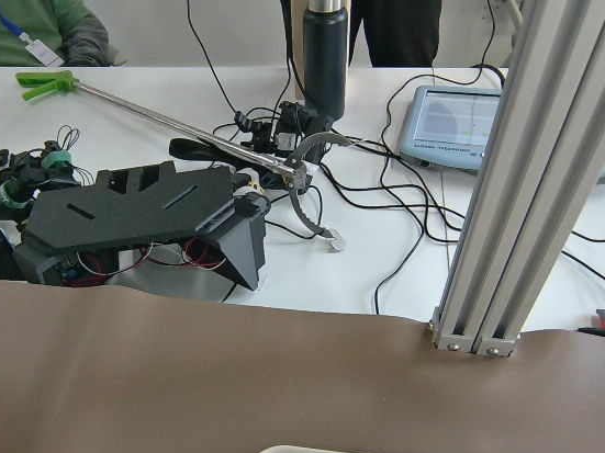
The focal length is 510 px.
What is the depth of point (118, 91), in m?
1.052
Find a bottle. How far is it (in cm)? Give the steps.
Position in the image: (325, 21)
Opposite edges: (304, 60), (347, 60)
Apparent span = 347 − 304 = 43 px
Actual span ≈ 7.0 cm
Depth = focal length × actual span / apparent span = 510 × 7.0 / 43 = 83.0 cm
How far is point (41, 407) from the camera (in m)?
0.454
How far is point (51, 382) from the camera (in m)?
0.471
